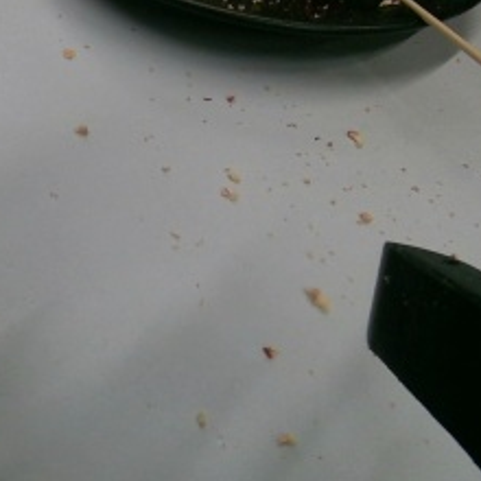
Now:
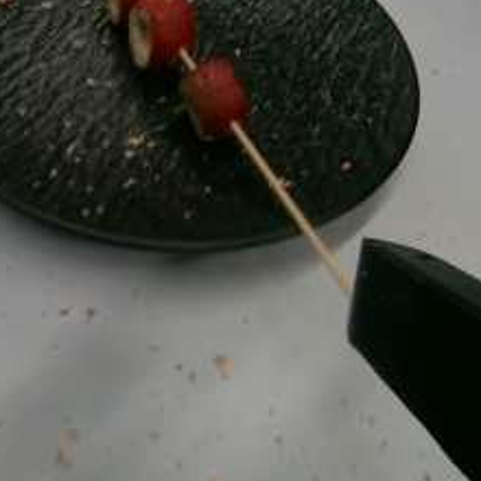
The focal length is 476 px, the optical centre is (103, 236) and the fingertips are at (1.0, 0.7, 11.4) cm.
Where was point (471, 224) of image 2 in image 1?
out of view
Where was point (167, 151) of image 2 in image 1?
out of view
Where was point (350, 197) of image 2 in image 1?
[457, 6]
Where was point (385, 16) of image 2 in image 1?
out of view
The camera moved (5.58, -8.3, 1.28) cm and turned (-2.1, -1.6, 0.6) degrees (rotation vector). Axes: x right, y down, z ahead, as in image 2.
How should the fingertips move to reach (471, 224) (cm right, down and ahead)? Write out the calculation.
Same point in image 1: out of view, so can't triangulate
Depth by eye ≈ 18.2 cm
Right of the camera = (x − centre x) × depth / focal length = (471 − 103) × 18.2 / 476 = 14.1 cm
Down from the camera = (y − centre y) × depth / focal length = (224 − 236) × 18.2 / 476 = -0.5 cm
From the fingertips = (right, down, depth) − fingertips = (14.1, -0.5, 18.2) − (1.0, 0.7, 11.4) = (13.1, -1.2, 6.8) cm
Would the fingertips close on that exact spot? no
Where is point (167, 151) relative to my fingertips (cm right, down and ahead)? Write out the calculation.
Same point in image 1: out of view, so can't triangulate
Depth by eye ≈ 18.3 cm
Right of the camera = (x − centre x) × depth / focal length = (167 − 103) × 18.3 / 476 = 2.5 cm
Down from the camera = (y − centre y) × depth / focal length = (151 − 236) × 18.3 / 476 = -3.3 cm
From the fingertips = (right, down, depth) − fingertips = (2.5, -3.3, 18.3) − (1.0, 0.7, 11.4) = (1.5, -4.0, 6.9) cm
Would the fingertips close on that exact spot? no
